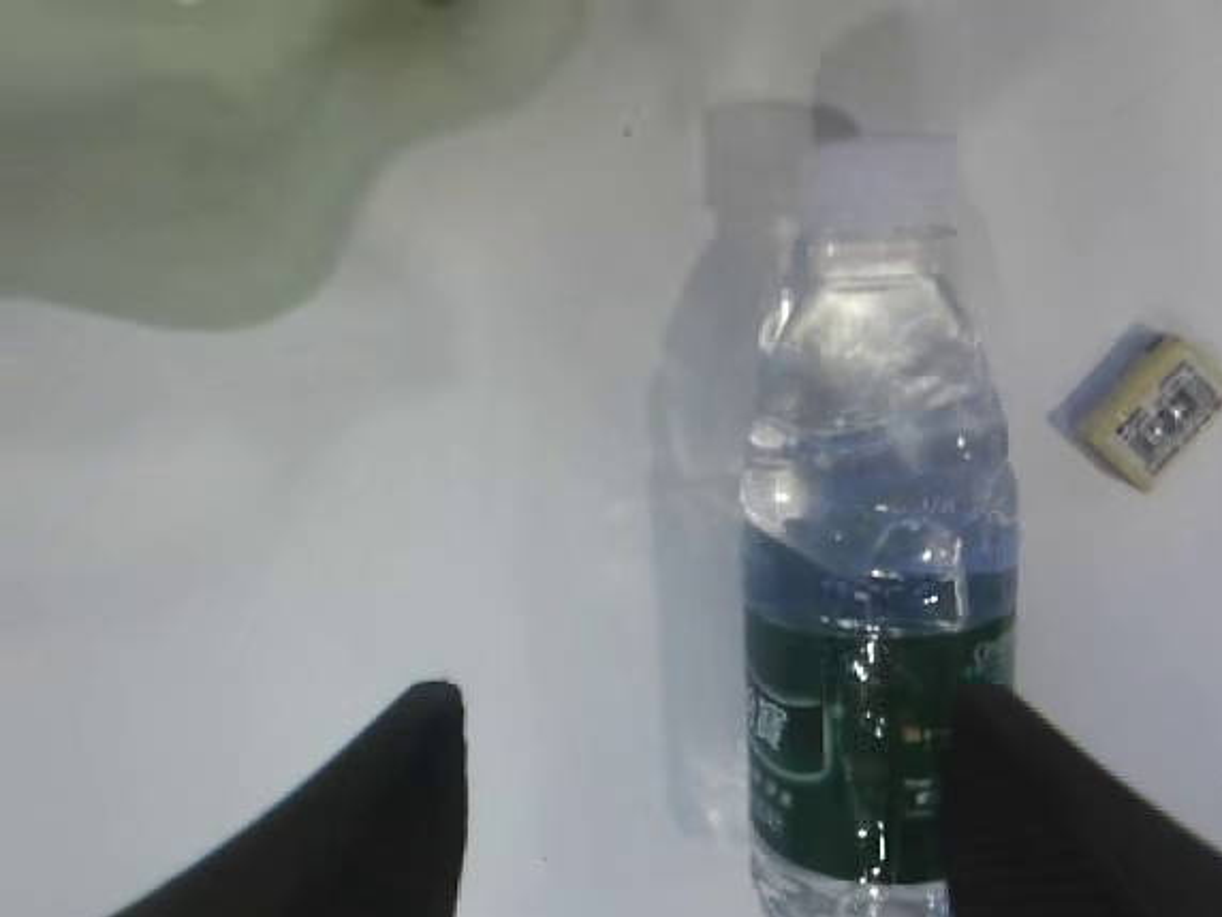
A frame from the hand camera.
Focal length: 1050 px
Question: So how long's the small eraser at pixel (1152, 409)? [cm]
Answer: 3.3 cm.

Question: Is the breadth of the small eraser at pixel (1152, 409) smaller than 1 cm?
Answer: No.

